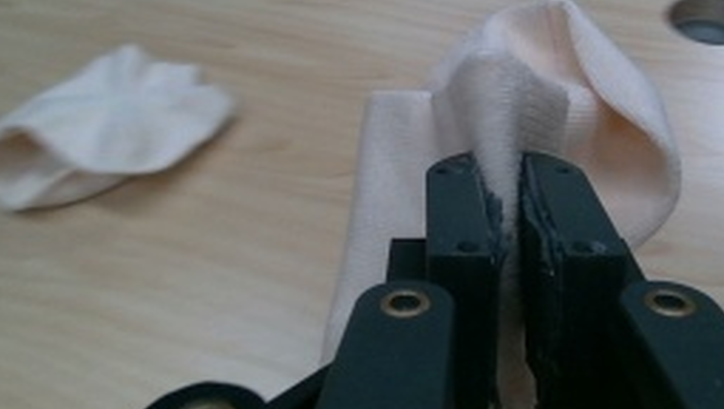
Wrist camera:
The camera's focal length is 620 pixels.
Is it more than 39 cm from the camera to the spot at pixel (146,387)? No.
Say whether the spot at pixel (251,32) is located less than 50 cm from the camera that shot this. Yes.
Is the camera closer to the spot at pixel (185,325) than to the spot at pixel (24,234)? Yes.
